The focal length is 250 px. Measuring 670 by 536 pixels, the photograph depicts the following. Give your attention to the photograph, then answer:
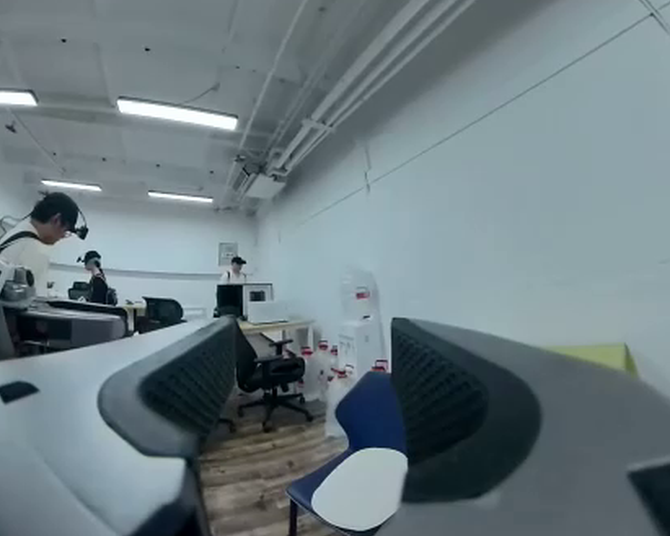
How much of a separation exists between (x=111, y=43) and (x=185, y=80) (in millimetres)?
1073

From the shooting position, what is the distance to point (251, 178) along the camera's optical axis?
3916 mm

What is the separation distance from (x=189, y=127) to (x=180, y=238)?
11.331 ft

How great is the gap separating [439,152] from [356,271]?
1332 mm

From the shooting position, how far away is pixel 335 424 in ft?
6.79

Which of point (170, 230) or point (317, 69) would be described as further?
point (170, 230)

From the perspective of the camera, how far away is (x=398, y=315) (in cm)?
226.8

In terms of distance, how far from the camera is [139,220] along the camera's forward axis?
5.12 metres

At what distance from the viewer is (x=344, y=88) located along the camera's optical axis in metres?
1.75

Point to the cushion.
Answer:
(357, 486)

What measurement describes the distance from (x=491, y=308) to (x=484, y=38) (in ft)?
6.35

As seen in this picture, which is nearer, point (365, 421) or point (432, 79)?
point (365, 421)

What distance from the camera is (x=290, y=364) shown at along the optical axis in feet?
8.19

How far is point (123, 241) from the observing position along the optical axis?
4932 mm

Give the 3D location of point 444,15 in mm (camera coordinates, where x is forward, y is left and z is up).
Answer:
(1053, -815, 1619)

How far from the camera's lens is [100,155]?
3.30 m

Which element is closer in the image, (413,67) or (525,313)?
(525,313)

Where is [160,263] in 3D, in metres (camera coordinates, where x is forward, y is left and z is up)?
(5.421, 4.361, -0.072)
